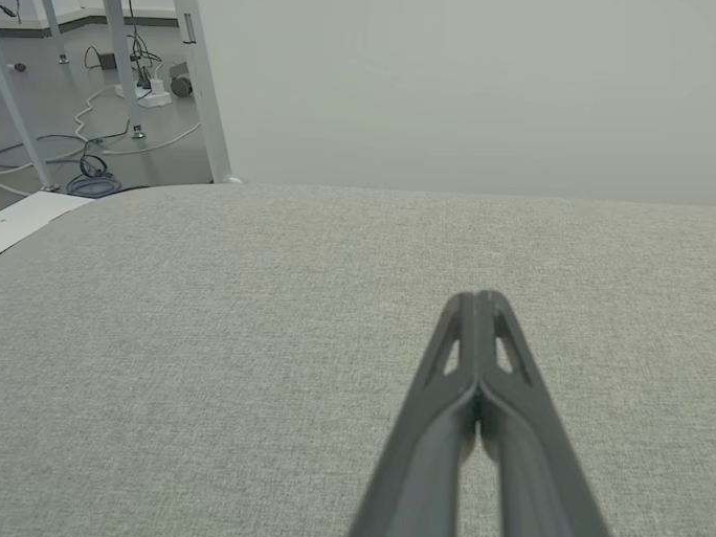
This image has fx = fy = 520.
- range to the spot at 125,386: 28 centimeters
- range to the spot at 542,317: 29 centimeters
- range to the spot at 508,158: 66 centimeters
